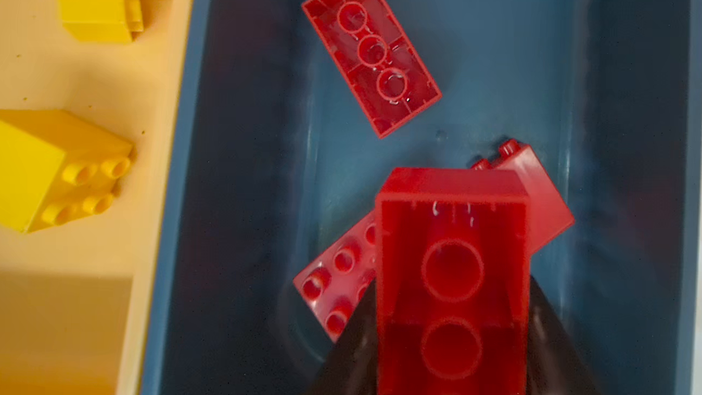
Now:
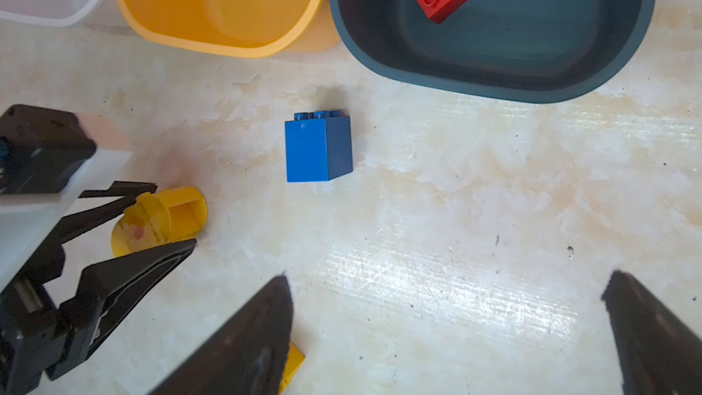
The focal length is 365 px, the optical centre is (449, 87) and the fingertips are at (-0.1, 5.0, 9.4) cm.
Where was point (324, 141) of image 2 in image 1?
out of view
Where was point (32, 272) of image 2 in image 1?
out of view
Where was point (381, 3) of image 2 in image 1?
[255, 299]
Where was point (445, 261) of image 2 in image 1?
out of view
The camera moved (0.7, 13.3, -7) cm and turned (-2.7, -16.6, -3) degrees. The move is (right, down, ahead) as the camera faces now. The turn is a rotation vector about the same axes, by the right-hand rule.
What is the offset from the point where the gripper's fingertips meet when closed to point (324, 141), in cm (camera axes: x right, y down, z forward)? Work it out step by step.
Match in image 1: out of view, so can't triangulate
Depth ~ 23.7 cm
Right of the camera ~ -8.2 cm
Down from the camera ~ 3.3 cm
Offset = (right, down, depth) - fingertips = (-8.2, 3.3, 23.7) - (-0.1, 5.0, 9.4) = (-8.1, -1.7, 14.3) cm
Between the fingers? no
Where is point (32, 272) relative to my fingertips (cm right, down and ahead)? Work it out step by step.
Match in image 1: out of view, so can't triangulate
Depth ~ 20.2 cm
Right of the camera ~ -23.2 cm
Down from the camera ~ 9.6 cm
Offset = (right, down, depth) - fingertips = (-23.2, 9.6, 20.2) - (-0.1, 5.0, 9.4) = (-23.1, 4.6, 10.8) cm
Between the fingers? no
